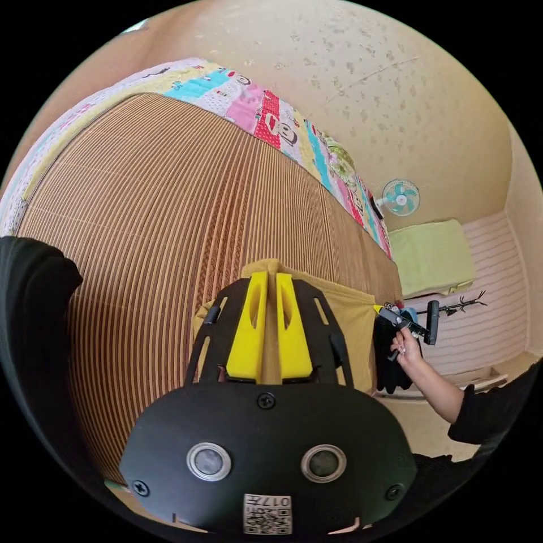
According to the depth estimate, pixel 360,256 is 24.5 inches from the camera.
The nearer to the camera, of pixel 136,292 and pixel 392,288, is pixel 136,292.
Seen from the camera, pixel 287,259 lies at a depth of 12.7 inches.
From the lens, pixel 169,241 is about 7.4 inches away.
